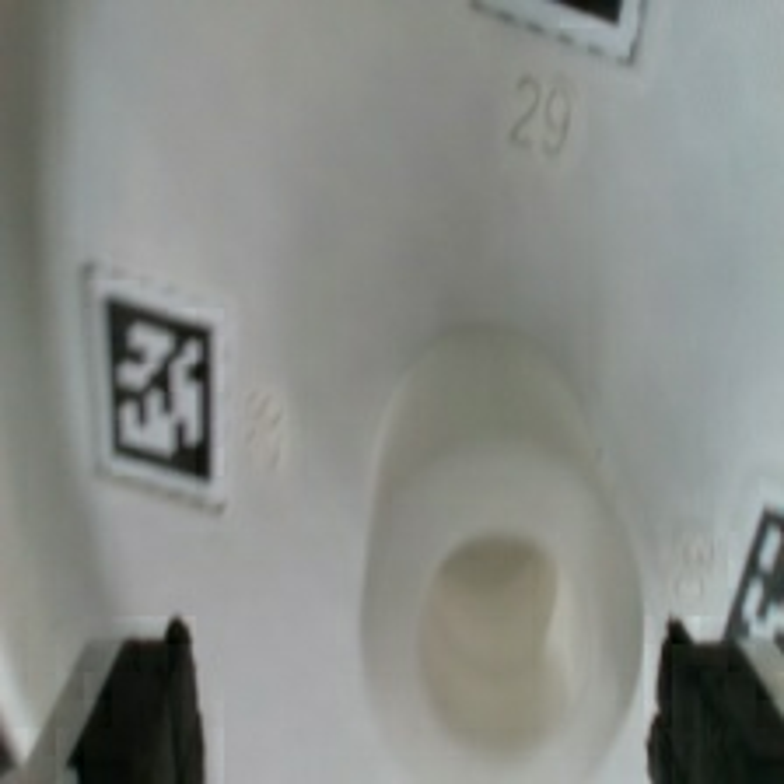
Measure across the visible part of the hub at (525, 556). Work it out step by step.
True size ≈ 3.9 cm
Edge pixels: (369, 556), (631, 556)
Size in pixels = 631 − 369 = 262 px
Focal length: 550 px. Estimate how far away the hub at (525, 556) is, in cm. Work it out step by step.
Distance from the camera = focal length × true size / size in pixels = 550 × 3.9 / 262 = 8.2 cm
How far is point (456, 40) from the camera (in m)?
0.087
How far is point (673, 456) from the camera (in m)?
0.104
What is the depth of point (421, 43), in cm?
8.8
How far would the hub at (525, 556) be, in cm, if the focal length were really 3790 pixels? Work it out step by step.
Distance from the camera = focal length × true size / size in pixels = 3790 × 3.9 / 262 = 56.4 cm
